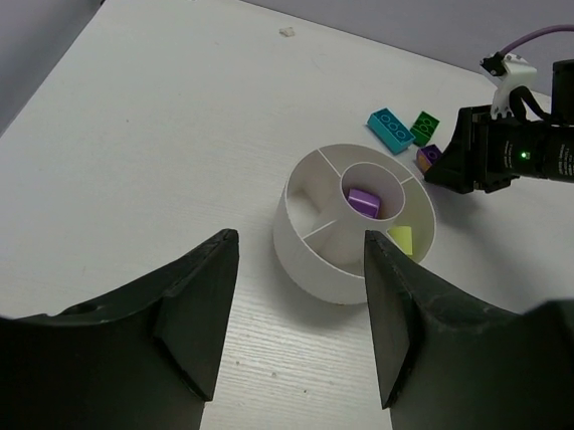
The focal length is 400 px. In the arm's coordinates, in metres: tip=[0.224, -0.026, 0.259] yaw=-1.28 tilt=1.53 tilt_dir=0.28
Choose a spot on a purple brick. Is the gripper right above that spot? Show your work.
Purple brick: at (365, 203)
Where the gripper would land: (225, 377)
Error right in the image ≈ 0.102 m
Error up in the image ≈ 0.144 m
Image right, in the arm's axes = (cos(yaw), sin(yaw)) = (cos(-1.28), sin(-1.28)) = (0.287, -0.958)
Image up, in the arm's axes = (-sin(yaw), cos(yaw)) = (0.958, 0.287)
Move = error right · image right + error up · image up = 0.102 · (0.287, -0.958) + 0.144 · (0.958, 0.287) = (0.167, -0.056) m
Target = tip + move = (0.224, -0.026) + (0.167, -0.056) = (0.391, -0.082) m
Length of the move = √(0.167² + (-0.056)²) = 0.176 m
Lined up (within 0.02 m)? 0.176 ≥ 0.02, so no
